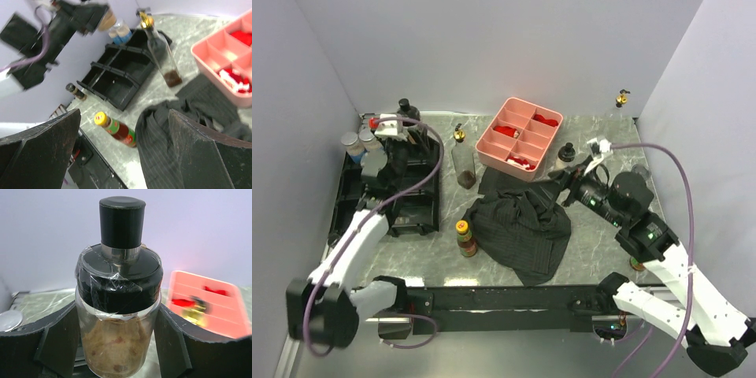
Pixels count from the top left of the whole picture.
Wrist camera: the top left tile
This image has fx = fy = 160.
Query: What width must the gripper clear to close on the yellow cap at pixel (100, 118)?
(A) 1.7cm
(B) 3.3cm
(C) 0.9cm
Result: B
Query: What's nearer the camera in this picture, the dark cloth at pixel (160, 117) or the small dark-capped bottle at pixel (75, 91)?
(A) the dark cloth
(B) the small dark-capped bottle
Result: A
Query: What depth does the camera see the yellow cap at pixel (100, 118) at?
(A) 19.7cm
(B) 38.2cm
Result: B
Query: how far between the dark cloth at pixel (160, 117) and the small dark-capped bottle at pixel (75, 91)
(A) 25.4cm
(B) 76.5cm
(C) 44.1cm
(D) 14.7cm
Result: C
